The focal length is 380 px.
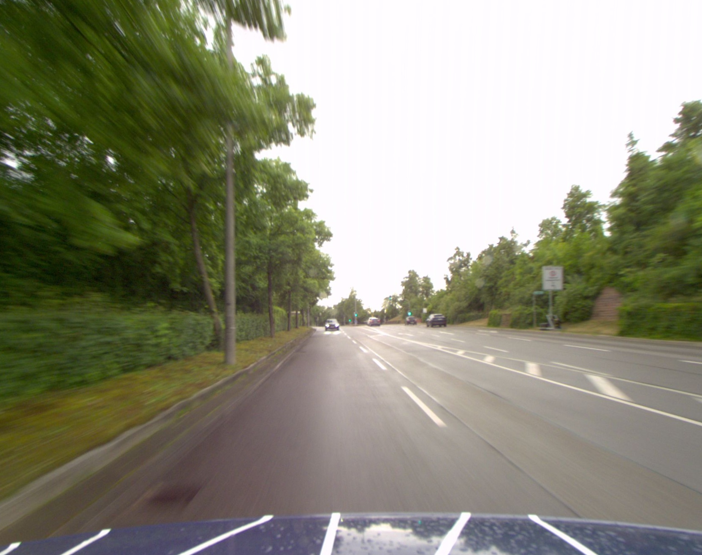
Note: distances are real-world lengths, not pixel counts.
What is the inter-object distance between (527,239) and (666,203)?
20.0 meters

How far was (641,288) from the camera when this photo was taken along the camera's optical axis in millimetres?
18431

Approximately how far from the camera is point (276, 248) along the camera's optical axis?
20.5 metres

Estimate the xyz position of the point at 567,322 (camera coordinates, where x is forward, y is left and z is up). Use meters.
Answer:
(27.60, -15.24, -3.31)

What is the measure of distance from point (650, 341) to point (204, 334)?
18054mm

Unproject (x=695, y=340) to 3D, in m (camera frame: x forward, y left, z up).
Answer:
(15.04, -13.16, -2.49)

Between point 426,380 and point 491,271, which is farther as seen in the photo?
point 491,271

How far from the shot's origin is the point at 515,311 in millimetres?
33154

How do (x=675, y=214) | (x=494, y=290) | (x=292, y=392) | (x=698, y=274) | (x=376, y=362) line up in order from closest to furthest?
1. (x=292, y=392)
2. (x=376, y=362)
3. (x=698, y=274)
4. (x=675, y=214)
5. (x=494, y=290)

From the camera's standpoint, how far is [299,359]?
15.3 metres

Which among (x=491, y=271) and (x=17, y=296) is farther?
(x=491, y=271)

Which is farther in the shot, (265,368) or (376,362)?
(376,362)

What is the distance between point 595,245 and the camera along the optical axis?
1129 inches

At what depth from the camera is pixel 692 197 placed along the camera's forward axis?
20.5 meters

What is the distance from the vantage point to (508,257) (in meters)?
42.4

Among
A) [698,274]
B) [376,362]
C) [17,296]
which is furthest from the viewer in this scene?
[698,274]

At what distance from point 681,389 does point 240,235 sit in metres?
11.7

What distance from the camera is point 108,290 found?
15.2 meters

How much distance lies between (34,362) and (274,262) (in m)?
15.7

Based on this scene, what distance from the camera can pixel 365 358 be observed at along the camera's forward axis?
604 inches

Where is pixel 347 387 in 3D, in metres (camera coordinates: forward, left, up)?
(9.05, 0.10, -2.67)

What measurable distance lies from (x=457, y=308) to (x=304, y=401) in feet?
146

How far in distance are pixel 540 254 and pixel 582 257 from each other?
516 centimetres
